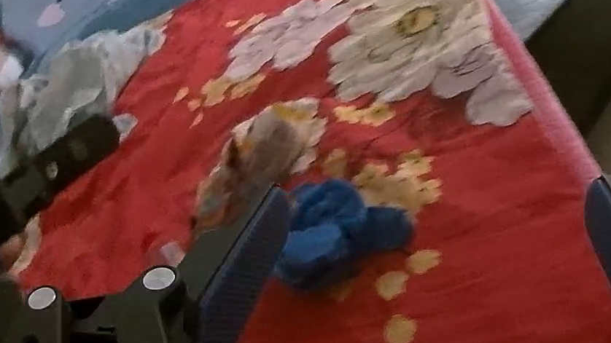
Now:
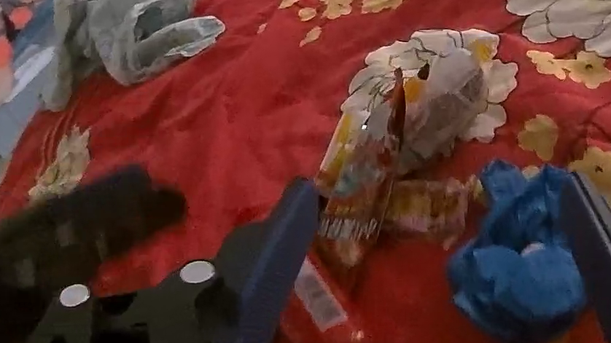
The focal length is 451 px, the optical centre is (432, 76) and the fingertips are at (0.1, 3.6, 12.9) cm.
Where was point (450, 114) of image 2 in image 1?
[270, 154]
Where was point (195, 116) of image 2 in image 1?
[116, 190]
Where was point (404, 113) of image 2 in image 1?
[239, 158]
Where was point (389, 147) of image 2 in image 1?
[229, 178]
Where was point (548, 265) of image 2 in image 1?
[316, 234]
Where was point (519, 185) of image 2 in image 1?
[311, 193]
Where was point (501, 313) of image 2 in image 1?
[290, 268]
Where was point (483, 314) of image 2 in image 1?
[284, 273]
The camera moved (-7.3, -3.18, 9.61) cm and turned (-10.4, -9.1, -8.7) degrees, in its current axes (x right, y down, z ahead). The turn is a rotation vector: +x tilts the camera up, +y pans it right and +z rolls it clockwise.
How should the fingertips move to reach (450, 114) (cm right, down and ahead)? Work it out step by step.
Same point in image 1: (270, 154)
Lens distortion: too large to triangulate
Depth by eye ≈ 21.0 cm
Right of the camera = (x - centre x) * depth / focal length = (450 - 432) * 21.0 / 451 = 0.8 cm
Down from the camera = (y - centre y) * depth / focal length = (114 - 76) * 21.0 / 451 = 1.8 cm
From the fingertips = (right, down, depth) - fingertips = (0.8, 1.8, 21.0) - (0.1, 3.6, 12.9) = (0.7, -1.8, 8.1) cm
Between the fingers? no
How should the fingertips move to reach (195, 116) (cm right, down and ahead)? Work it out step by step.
Same point in image 1: (116, 190)
Lens distortion: too large to triangulate
Depth by eye ≈ 30.1 cm
Right of the camera ≈ -17.6 cm
Down from the camera ≈ 3.0 cm
From the fingertips = (right, down, depth) - fingertips = (-17.6, 3.0, 30.1) - (0.1, 3.6, 12.9) = (-17.7, -0.6, 17.2) cm
Between the fingers? no
